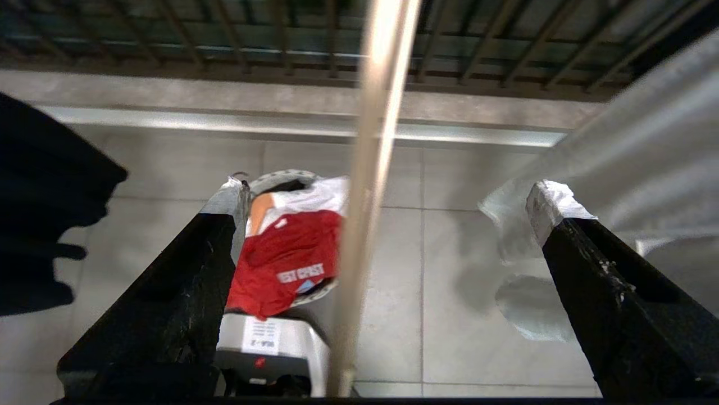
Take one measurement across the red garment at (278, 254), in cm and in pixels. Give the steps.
Real size ≈ 17.2 cm
Endpoints: (264, 231), (299, 287)
Size in the image = √((299 − 264)² + (287 − 231)²) = 66 px
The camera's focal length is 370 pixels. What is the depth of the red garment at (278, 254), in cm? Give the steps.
Distance = focal length × real size ÷ size in the image = 370 × 17.2 ÷ 66 = 96.4 cm
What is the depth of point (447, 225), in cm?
130.0
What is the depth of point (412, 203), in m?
1.309
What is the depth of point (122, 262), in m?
1.252
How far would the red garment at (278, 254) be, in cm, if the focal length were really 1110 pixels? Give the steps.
Distance = focal length × real size ÷ size in the image = 1110 × 17.2 ÷ 66 = 289.3 cm
